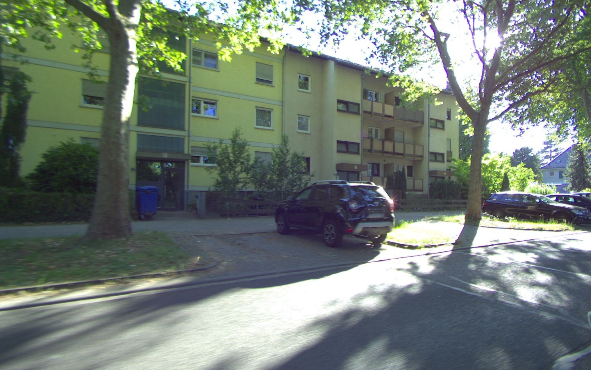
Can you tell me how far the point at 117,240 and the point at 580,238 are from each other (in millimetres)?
13296

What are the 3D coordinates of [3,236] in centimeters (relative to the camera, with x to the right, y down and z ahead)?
(-691, 118, 752)

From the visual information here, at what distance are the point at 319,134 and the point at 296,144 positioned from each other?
2.04 metres

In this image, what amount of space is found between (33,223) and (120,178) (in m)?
5.42

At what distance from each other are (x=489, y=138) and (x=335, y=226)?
51632 millimetres

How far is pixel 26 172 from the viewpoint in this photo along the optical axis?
47.6 ft

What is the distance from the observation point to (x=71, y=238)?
23.7ft

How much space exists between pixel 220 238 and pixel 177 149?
31.0 feet

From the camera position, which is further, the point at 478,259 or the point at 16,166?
the point at 16,166

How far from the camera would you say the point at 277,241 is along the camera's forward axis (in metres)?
8.57

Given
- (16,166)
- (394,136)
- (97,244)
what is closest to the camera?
(97,244)

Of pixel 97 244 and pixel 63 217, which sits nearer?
pixel 97 244

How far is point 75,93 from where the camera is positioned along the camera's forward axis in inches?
610

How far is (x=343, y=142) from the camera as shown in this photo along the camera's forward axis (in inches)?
881

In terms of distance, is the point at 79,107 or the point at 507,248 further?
the point at 79,107

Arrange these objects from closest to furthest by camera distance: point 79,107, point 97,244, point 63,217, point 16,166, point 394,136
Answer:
point 97,244 → point 63,217 → point 16,166 → point 79,107 → point 394,136

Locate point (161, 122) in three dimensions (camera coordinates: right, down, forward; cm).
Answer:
(-685, -303, 1624)

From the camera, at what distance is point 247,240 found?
341 inches

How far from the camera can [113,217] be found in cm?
733

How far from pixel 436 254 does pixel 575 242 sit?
528 centimetres

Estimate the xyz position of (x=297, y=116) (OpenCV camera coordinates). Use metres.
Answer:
(0.12, -4.53, 22.09)

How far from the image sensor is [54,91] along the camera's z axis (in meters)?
15.0

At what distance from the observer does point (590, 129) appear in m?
23.1
